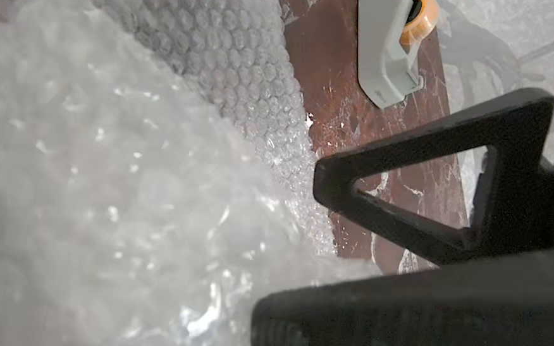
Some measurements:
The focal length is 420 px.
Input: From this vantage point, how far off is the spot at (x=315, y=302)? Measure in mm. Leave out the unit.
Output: 74
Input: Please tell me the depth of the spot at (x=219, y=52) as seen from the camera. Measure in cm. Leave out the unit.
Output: 23.8
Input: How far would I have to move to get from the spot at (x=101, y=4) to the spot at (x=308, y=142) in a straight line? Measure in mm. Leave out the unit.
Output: 156
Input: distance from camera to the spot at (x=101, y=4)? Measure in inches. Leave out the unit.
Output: 7.3
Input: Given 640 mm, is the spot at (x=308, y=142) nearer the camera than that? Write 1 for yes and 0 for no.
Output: 1
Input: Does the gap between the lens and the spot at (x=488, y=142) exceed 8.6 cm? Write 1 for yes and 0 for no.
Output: 1
